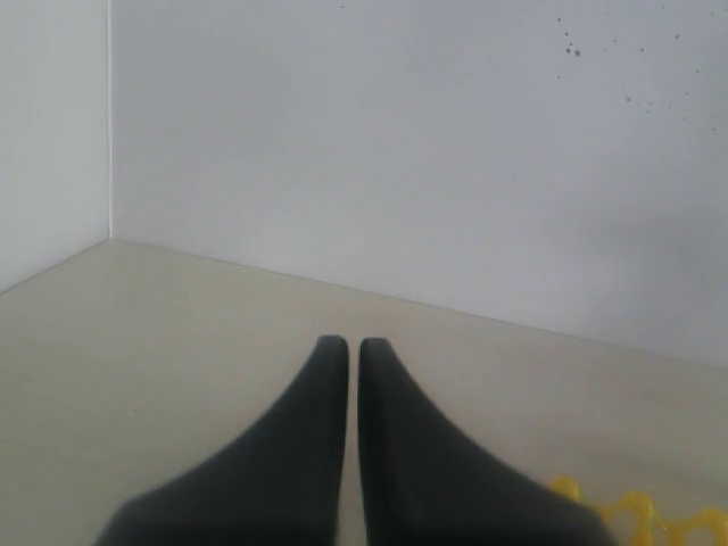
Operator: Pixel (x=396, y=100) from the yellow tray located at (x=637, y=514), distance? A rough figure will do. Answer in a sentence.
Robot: I'd say 451 millimeters.
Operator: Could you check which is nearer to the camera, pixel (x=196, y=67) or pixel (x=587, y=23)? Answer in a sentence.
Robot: Pixel (x=587, y=23) is nearer.
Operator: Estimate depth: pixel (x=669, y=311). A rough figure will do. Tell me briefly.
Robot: Looks like 644 millimeters.
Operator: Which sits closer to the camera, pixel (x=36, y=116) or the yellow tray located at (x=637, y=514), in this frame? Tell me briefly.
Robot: the yellow tray located at (x=637, y=514)
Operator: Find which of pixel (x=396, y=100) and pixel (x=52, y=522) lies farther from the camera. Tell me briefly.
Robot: Pixel (x=396, y=100), by depth.
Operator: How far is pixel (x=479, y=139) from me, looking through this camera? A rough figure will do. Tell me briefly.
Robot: Looks like 627 millimeters.
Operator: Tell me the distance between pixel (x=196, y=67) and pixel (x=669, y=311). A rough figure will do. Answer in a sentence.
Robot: I'd say 620 millimeters.
